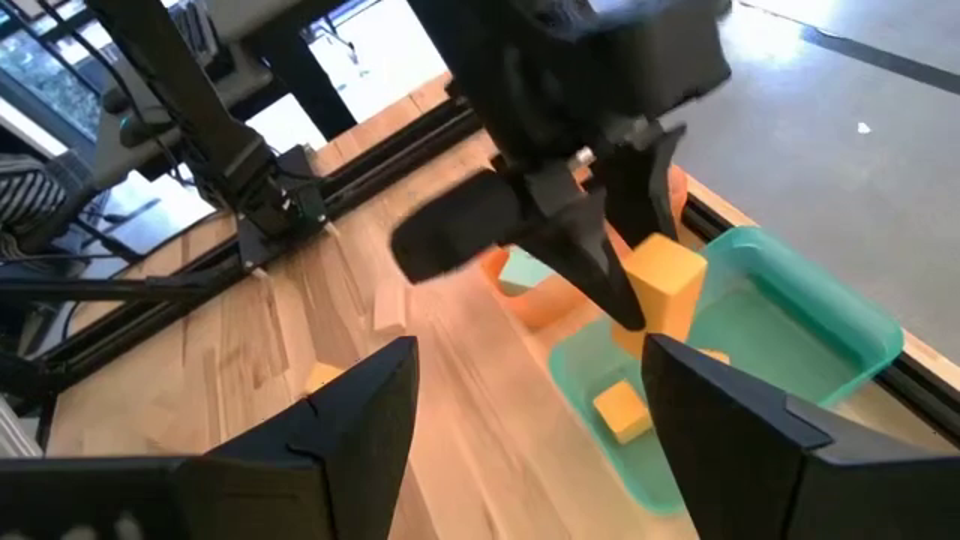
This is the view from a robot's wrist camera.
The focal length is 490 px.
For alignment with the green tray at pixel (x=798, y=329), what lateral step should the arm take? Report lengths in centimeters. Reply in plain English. I need to move sideways to line up with the green tray at pixel (x=798, y=329), and the move is 22.3 cm to the right.
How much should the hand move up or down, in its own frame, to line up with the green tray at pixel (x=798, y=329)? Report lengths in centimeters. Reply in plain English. In the gripper's frame, the vertical correction needed to align with the green tray at pixel (x=798, y=329) is 11.5 cm down.
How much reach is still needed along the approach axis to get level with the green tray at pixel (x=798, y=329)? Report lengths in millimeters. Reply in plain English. The along-axis distance from the fingertips to the green tray at pixel (x=798, y=329) works out to 233 mm.
